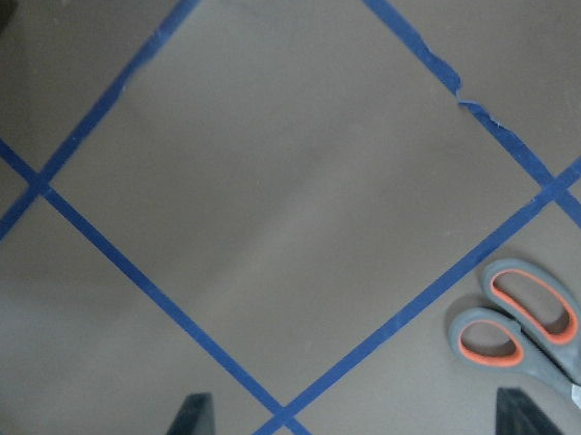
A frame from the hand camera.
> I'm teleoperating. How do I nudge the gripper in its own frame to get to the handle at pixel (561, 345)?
Right by 14.1 centimetres, down by 2.9 centimetres, forward by 14.1 centimetres
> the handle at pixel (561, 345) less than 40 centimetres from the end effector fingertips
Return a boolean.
True
